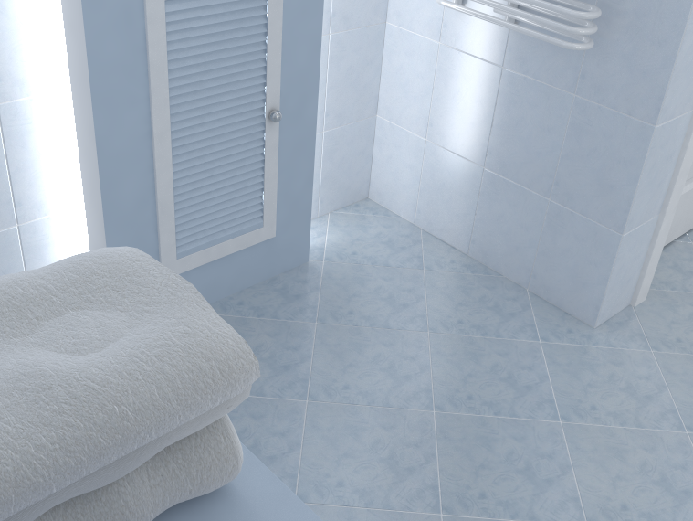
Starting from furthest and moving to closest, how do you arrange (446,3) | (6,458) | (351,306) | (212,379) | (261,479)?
(351,306) > (446,3) > (261,479) > (212,379) > (6,458)

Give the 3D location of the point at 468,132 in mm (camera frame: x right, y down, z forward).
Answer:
(391, -410, 2585)

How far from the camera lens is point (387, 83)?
2.78 m

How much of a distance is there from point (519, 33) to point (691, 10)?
0.51 m

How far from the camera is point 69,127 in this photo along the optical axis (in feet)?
6.80

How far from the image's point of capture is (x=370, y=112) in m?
2.84

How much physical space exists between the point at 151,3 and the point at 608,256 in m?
1.43

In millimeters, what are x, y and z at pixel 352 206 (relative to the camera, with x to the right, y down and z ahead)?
(24, -201, 2997)

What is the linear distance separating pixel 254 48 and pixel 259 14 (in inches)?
3.5

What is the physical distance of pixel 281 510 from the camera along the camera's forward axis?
2.21ft

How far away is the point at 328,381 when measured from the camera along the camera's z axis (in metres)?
2.18

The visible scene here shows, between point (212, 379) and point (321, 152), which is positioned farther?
point (321, 152)

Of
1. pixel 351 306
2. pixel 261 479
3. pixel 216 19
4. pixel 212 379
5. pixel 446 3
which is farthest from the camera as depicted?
pixel 351 306

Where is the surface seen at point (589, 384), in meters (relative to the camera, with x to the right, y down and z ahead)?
(0.68, 0.34, 2.25)

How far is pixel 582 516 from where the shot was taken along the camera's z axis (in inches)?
73.2

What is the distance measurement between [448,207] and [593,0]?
2.85ft

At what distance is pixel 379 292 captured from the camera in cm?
255

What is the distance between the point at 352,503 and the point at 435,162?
129 centimetres

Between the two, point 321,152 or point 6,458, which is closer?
point 6,458

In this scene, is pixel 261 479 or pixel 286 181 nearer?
pixel 261 479

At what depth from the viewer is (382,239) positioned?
281cm

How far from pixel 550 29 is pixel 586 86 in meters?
0.18

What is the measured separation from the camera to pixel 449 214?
9.08 feet
